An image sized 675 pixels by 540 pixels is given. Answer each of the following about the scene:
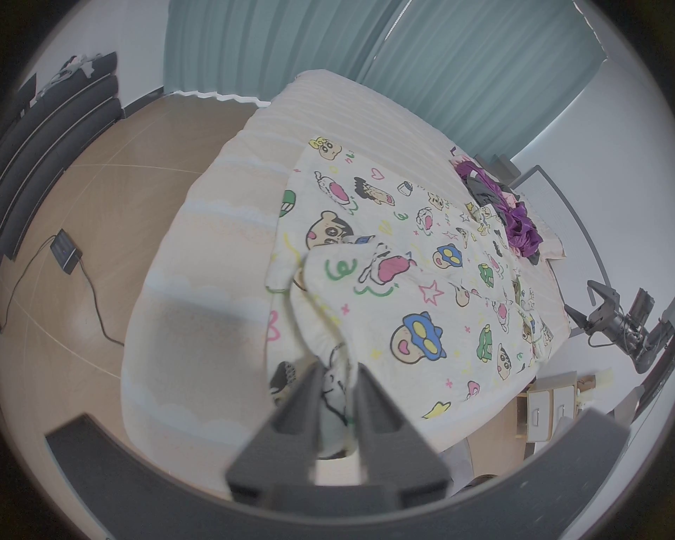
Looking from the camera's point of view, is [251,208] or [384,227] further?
[384,227]

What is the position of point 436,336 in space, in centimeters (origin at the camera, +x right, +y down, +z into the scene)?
(8.3, 5.6, 13.3)

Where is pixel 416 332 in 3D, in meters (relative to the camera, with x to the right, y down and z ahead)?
(0.060, 0.047, 0.125)

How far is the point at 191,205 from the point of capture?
133 mm

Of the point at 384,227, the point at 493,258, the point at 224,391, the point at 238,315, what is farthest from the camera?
the point at 493,258

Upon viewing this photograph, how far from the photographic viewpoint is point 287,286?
119mm

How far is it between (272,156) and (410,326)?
0.227m

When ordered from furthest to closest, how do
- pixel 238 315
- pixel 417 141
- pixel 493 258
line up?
pixel 417 141, pixel 493 258, pixel 238 315

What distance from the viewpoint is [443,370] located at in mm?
120

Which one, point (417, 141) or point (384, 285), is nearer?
point (384, 285)

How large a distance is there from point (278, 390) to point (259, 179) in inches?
7.17

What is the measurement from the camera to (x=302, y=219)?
0.500 feet

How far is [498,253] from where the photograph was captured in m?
0.321

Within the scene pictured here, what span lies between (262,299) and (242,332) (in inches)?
0.98

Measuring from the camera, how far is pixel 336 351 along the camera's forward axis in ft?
0.311

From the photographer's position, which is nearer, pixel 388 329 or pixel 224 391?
pixel 224 391

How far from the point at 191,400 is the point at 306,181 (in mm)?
205

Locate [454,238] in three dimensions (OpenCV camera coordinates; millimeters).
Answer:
(180, -47, 246)

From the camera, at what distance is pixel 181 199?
1.756ft

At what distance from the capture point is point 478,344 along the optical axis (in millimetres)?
157

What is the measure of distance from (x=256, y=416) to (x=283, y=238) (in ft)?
0.395

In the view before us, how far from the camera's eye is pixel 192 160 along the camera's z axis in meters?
0.625

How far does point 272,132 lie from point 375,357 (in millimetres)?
302
